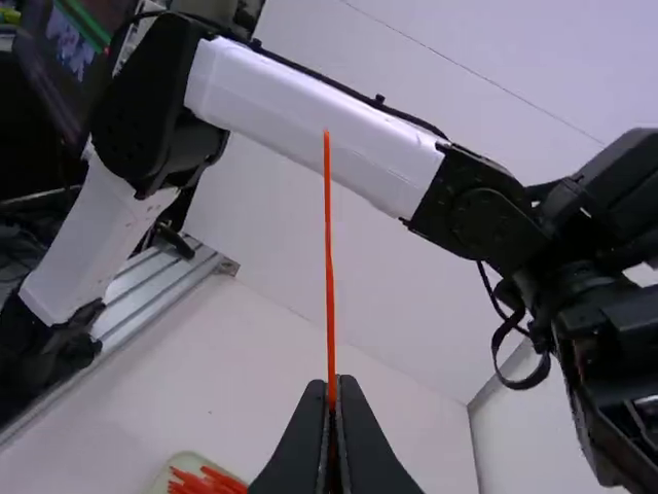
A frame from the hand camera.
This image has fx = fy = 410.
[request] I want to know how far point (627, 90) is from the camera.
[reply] 663 millimetres
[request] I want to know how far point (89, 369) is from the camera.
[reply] 570 millimetres
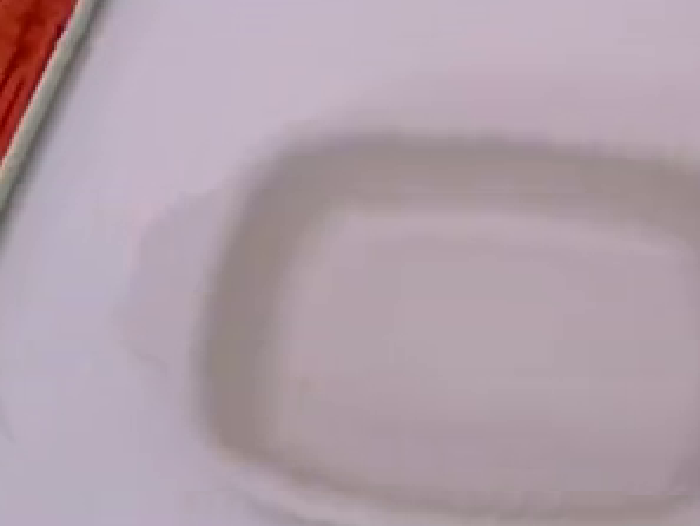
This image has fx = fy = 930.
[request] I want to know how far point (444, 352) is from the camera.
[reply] 333 millimetres
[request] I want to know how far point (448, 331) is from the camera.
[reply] 336 millimetres
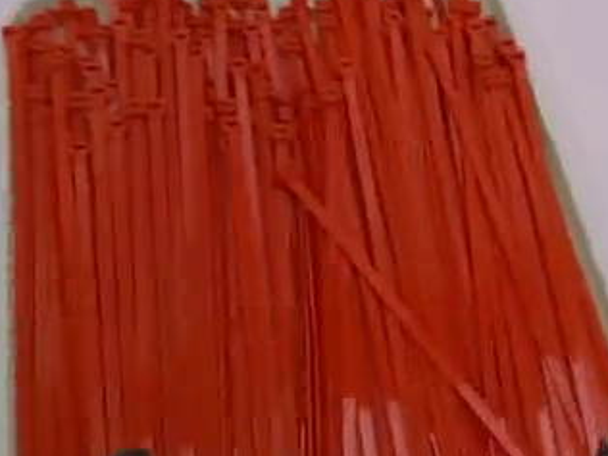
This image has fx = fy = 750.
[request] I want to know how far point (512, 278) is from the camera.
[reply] 342 millimetres
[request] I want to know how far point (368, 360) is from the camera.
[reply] 323 millimetres
